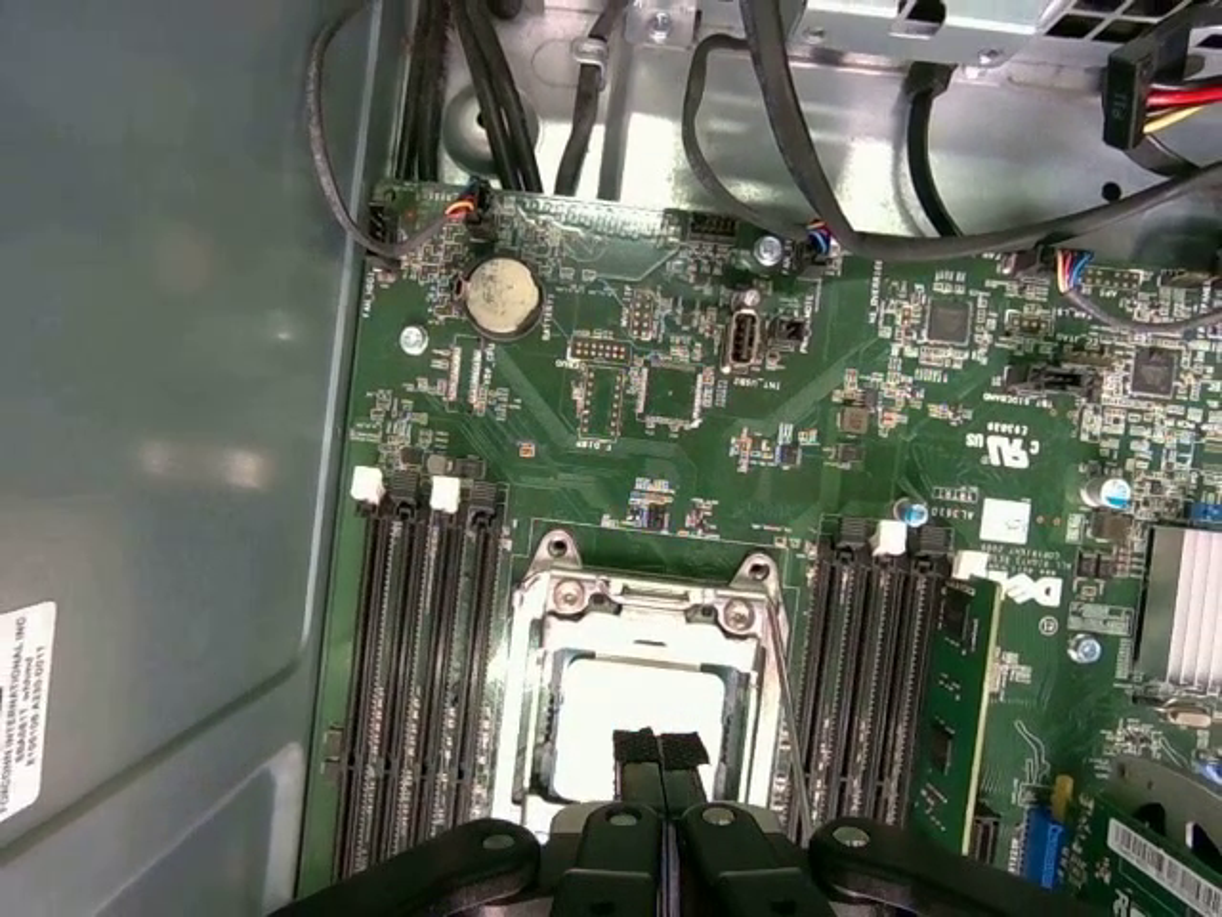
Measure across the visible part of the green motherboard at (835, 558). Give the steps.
Physical size ≈ 22.6 cm
Edge pixels: (334, 539), (1145, 571)
Size in the image = √((1145 − 334)² + (571 − 539)²) = 812 px
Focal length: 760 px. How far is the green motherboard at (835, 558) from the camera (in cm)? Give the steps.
Depth = focal length × physical size / size in the image = 760 × 22.6 / 812 = 21.2 cm
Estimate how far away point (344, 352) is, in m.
0.207
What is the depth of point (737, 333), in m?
0.197
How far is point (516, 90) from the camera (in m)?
0.216
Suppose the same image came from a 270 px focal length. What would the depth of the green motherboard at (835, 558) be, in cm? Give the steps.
Depth = focal length × physical size / size in the image = 270 × 22.6 / 812 = 7.5 cm
